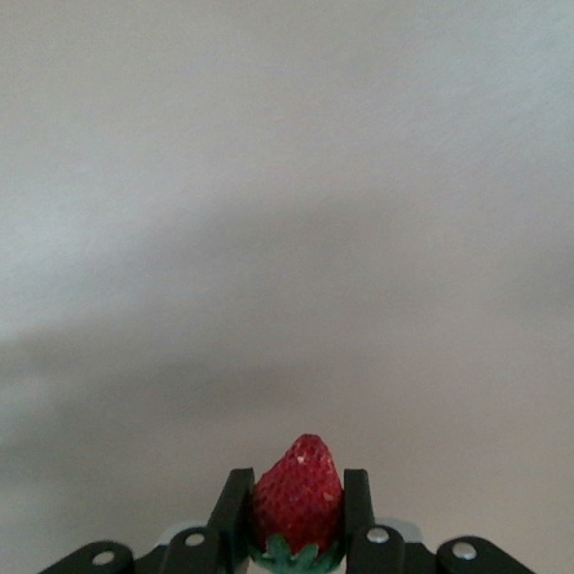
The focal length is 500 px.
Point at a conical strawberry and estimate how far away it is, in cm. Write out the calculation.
Location: (299, 498)
Edge pixels: (252, 507), (343, 505)
Size in pixels = sqrt((343 - 252)**2 + (507 - 505)**2) = 91 px
True size ~ 2.5 cm
Distance from the camera = focal length * true size / size in pixels = 500 * 2.5 / 91 = 13.7 cm
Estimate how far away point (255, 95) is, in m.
0.300
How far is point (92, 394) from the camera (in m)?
0.377
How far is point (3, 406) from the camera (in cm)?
38.7
